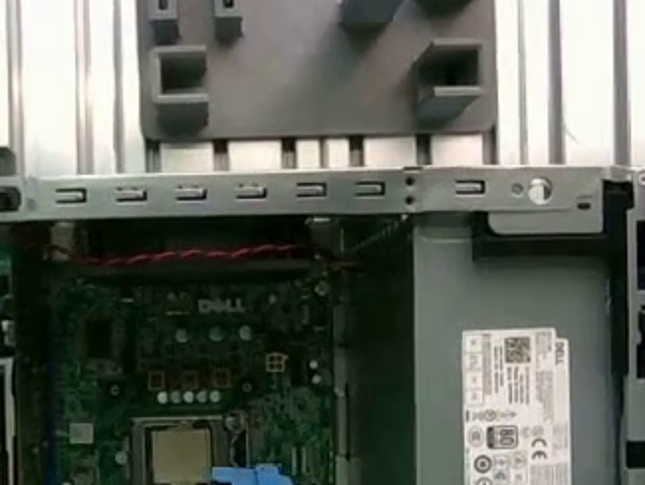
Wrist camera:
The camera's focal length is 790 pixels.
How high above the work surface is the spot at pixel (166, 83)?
It's 2.5cm up.
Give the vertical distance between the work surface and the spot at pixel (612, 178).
It's 16.9cm up.
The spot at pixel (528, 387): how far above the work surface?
Its height is 15.7cm.
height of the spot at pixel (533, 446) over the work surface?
Its height is 15.7cm.
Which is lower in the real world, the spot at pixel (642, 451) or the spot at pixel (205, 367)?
The spot at pixel (205, 367) is lower.
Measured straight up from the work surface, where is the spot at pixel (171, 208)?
Its height is 17.2cm.
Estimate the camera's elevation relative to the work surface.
The camera is at 46.1cm.
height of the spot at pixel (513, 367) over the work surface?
Its height is 15.7cm.
